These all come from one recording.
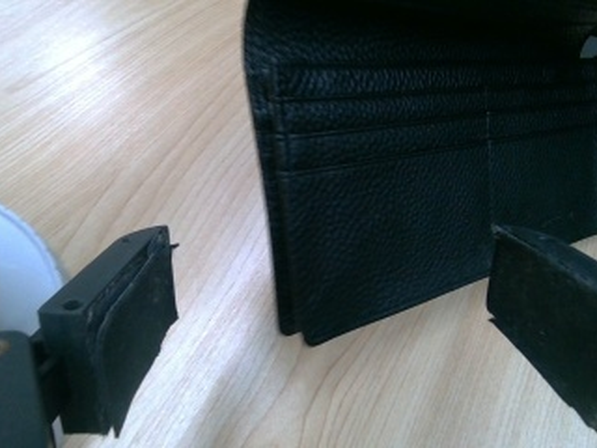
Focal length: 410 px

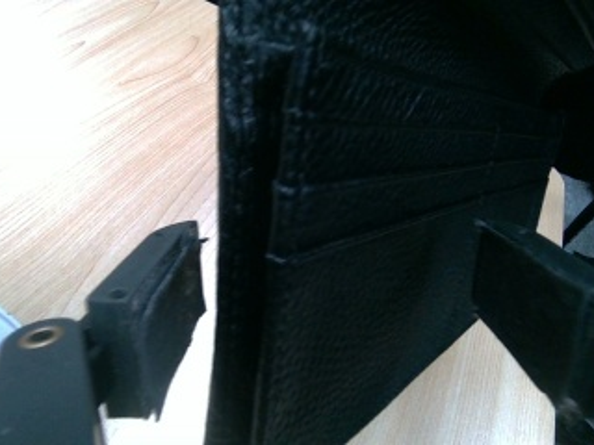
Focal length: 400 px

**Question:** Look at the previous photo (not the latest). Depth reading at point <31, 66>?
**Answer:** ~0.236 metres

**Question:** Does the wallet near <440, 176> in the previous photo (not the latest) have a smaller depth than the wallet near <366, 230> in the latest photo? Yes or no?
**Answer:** no

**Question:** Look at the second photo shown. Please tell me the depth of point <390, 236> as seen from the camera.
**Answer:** ~0.087 metres

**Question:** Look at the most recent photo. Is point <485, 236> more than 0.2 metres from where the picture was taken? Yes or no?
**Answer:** no

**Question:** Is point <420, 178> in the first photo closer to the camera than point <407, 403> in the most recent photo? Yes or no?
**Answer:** yes

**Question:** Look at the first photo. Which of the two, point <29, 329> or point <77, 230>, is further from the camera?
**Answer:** point <77, 230>

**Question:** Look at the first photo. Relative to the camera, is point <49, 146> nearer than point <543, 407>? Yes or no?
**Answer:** no

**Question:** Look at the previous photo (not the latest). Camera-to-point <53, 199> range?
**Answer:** ~0.193 metres

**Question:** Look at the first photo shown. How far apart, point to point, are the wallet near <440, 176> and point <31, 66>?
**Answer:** ~0.242 metres

